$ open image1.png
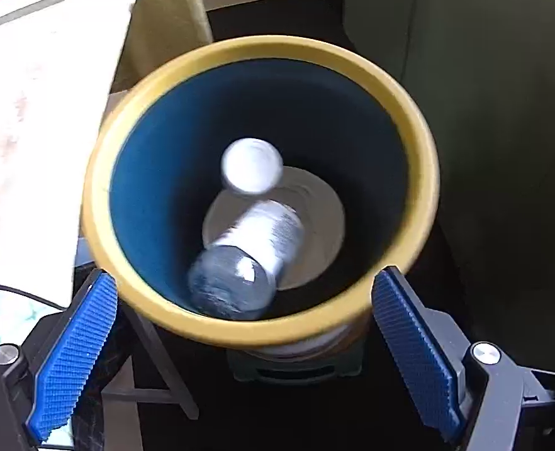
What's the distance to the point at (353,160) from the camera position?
roughly 0.322 m
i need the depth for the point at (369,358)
roughly 0.772 m
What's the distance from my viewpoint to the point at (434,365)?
roughly 0.077 m
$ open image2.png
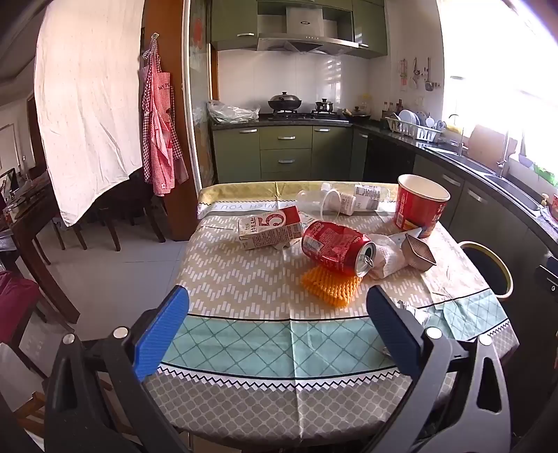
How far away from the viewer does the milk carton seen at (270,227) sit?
roughly 0.371 m
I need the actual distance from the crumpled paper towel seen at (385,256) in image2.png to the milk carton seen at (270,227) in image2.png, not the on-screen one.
roughly 0.201 m
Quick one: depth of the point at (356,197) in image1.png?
roughly 0.346 m
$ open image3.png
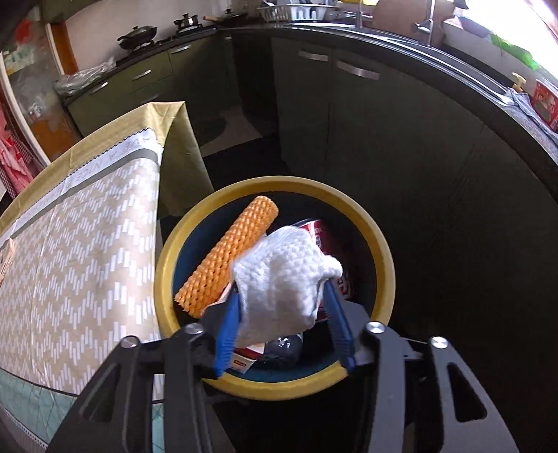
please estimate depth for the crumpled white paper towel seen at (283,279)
roughly 0.115 m
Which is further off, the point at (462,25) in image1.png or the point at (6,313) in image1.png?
the point at (462,25) in image1.png
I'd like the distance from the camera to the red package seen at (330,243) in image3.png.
roughly 0.244 m
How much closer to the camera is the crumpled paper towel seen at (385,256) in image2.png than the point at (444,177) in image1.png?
0.416 m
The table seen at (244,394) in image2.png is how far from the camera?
roughly 0.182 m
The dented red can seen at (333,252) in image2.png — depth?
roughly 0.301 m
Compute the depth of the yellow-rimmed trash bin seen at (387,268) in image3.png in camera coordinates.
roughly 0.186 m
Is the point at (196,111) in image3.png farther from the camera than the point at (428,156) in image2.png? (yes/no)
yes
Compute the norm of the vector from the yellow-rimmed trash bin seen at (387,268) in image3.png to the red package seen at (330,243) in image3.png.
roughly 0.074 m
